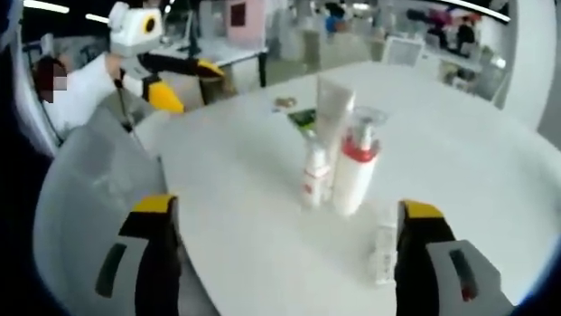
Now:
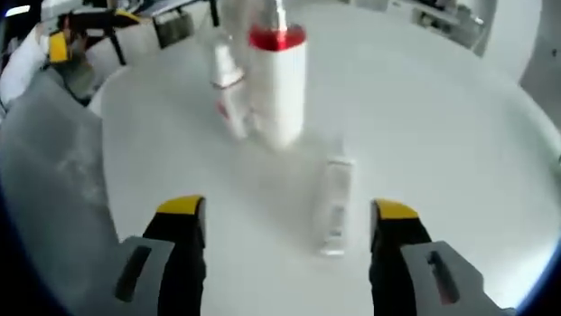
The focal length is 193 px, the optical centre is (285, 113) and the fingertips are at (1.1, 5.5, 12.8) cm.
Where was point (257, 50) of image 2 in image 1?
[350, 159]
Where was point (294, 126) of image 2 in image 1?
[358, 201]
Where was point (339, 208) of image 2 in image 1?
[386, 255]
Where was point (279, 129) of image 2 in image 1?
[349, 204]
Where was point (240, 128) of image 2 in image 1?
[317, 200]
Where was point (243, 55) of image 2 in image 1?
[333, 156]
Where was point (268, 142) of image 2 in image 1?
[336, 210]
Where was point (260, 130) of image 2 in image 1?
[331, 201]
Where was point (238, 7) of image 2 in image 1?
[332, 117]
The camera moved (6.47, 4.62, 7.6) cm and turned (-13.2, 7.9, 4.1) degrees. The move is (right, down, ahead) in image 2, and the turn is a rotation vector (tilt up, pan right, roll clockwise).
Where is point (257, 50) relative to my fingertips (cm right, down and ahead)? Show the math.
In image 1: (350, 159)
Lens distortion: too large to triangulate
Estimated depth ≈ 13.8 cm
Right of the camera ≈ -2.0 cm
Down from the camera ≈ -4.7 cm
From the fingertips = (right, down, depth) - fingertips = (-2.0, -4.7, 13.8) - (1.1, 5.5, 12.8) = (-3.1, -10.2, 1.0) cm
Between the fingers? no
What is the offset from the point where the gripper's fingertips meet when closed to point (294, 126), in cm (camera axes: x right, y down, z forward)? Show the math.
In image 1: (358, 201)
Lens distortion: too large to triangulate
Estimated depth ≈ 19.2 cm
Right of the camera = (x - centre x) * depth / focal length = (294 - 285) * 19.2 / 193 = 0.9 cm
Down from the camera = (y - centre y) * depth / focal length = (126 - 113) * 19.2 / 193 = 1.3 cm
From the fingertips = (right, down, depth) - fingertips = (0.9, 1.3, 19.2) - (1.1, 5.5, 12.8) = (-0.2, -4.2, 6.4) cm
Between the fingers? no
